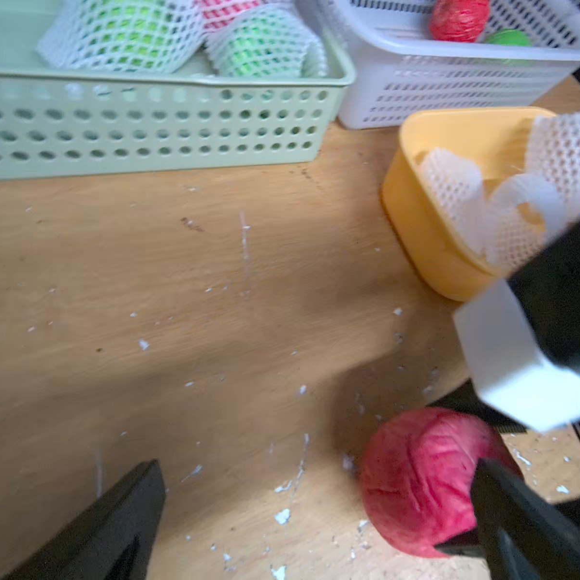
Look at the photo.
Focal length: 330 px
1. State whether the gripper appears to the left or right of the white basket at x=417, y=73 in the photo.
left
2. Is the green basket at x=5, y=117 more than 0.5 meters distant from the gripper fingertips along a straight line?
no
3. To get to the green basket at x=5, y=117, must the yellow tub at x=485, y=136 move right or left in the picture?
left
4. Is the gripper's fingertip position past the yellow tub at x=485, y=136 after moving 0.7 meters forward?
yes
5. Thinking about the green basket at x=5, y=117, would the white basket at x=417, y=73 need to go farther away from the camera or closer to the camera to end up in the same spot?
closer
